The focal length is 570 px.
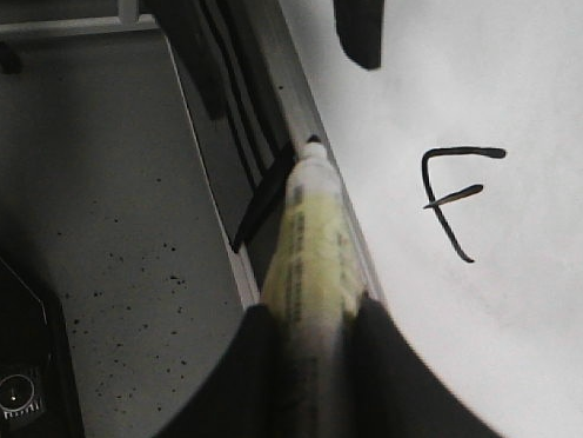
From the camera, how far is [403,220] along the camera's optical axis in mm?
283

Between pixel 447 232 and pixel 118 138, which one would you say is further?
pixel 118 138

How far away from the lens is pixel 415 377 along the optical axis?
85mm

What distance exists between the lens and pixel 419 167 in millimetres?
279

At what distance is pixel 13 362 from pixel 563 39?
0.855 meters

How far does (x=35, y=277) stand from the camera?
1.048m

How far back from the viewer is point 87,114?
1.173 metres

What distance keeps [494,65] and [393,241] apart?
0.096m

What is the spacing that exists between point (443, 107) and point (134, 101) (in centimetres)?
103.1

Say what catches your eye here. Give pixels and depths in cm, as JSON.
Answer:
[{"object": "marker", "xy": [309, 241], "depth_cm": 13.0}]

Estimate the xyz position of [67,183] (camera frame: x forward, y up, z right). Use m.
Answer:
(1.118, 0.069, -0.425)

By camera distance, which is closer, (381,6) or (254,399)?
(254,399)

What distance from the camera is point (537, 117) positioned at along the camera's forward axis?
0.250m

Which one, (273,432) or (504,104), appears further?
(504,104)

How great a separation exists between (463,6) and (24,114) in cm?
106.6

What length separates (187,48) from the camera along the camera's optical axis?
0.144m

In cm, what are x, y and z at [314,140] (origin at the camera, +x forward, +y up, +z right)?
(20.8, 2.9, 0.8)

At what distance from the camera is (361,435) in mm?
92
